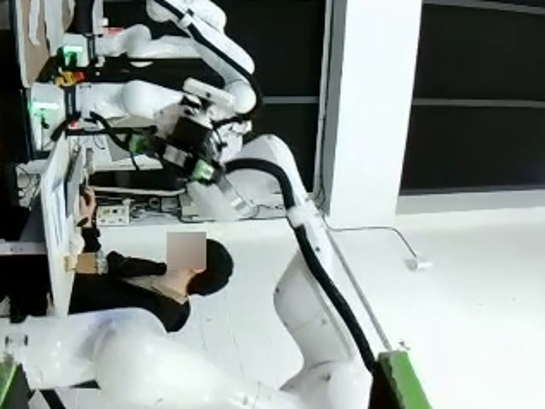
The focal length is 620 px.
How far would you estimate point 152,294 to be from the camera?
274.6 centimetres

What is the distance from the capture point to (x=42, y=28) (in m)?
1.91

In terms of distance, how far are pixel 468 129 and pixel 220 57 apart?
13.197ft

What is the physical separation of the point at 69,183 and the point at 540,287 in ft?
12.44

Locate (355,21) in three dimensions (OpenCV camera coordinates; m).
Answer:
(0.653, -1.399, 4.632)

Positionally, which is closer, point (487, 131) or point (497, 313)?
point (497, 313)

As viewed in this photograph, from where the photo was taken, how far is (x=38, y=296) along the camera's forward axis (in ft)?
7.61

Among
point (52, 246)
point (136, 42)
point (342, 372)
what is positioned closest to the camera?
point (342, 372)

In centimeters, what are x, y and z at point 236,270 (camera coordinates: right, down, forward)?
(-27.3, 51.0, 477.0)

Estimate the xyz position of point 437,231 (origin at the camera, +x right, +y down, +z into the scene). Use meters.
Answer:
(1.446, 0.233, 5.319)

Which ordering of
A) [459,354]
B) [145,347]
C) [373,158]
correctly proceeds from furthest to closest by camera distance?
[373,158]
[459,354]
[145,347]

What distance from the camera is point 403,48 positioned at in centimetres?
481.4

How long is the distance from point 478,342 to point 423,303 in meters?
0.53

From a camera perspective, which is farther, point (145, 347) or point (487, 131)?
point (487, 131)

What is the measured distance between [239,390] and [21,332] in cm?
33.2

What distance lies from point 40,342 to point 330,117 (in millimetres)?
4465

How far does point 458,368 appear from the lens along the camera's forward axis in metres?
3.83

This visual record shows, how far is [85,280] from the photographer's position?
2.45 metres

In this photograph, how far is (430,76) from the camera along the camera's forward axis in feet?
16.73

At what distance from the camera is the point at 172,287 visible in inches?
111.53

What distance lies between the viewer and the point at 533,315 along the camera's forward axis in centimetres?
431.9

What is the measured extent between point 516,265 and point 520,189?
1.24 meters

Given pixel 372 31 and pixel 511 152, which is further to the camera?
pixel 511 152
